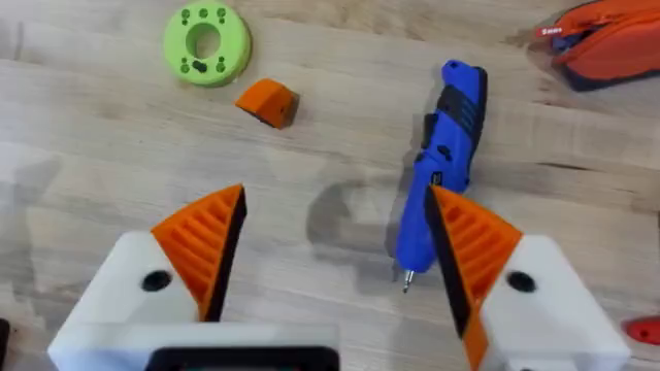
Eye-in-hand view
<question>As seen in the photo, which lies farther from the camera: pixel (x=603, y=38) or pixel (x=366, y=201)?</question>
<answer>Pixel (x=366, y=201)</answer>
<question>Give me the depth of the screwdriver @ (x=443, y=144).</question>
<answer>34.9 centimeters</answer>
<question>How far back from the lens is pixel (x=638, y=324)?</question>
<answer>36.2 centimeters</answer>
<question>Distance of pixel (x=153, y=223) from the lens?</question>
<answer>41.2 centimeters</answer>
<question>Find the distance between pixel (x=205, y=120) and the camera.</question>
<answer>40.7 centimeters</answer>
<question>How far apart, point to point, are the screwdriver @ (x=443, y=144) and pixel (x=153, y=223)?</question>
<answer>31.6 centimeters</answer>
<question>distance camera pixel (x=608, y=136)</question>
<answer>37.3 centimeters</answer>
